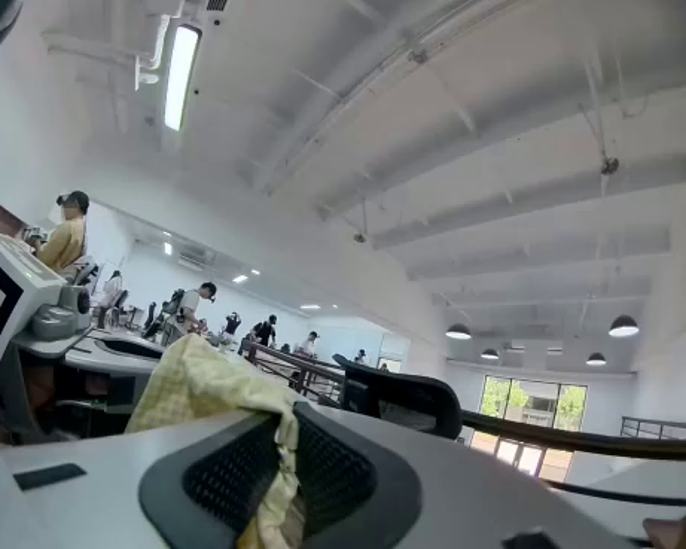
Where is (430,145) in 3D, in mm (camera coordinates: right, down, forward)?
(1139, -1604, 2651)

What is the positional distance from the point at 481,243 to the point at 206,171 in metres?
5.155

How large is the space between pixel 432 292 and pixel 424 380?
21.684 feet

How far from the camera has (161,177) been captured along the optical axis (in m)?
2.643

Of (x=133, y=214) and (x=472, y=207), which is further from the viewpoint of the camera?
(x=472, y=207)

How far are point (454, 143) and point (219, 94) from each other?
285.1 centimetres

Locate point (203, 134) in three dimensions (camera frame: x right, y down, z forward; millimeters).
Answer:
(-1911, -2109, 2599)

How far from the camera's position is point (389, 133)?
260.2cm

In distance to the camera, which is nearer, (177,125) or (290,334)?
(177,125)

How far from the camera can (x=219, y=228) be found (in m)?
3.290

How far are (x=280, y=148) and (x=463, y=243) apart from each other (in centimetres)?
377.6

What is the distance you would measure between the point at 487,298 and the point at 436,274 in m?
1.760

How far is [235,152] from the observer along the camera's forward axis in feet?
9.656

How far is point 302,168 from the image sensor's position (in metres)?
3.386

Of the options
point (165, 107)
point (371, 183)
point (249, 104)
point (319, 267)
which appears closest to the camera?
point (165, 107)

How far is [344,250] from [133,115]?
14.643 ft

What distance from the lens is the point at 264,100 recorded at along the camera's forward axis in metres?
2.170

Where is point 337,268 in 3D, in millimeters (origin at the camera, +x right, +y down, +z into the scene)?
(-120, -127, 4753)

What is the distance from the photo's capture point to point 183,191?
2.889 meters

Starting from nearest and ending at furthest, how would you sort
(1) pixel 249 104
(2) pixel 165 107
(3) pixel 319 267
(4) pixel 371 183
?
(2) pixel 165 107, (1) pixel 249 104, (4) pixel 371 183, (3) pixel 319 267

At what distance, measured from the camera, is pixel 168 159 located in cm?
268.7

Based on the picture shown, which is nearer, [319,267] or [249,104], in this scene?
[249,104]

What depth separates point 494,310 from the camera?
620.4 cm
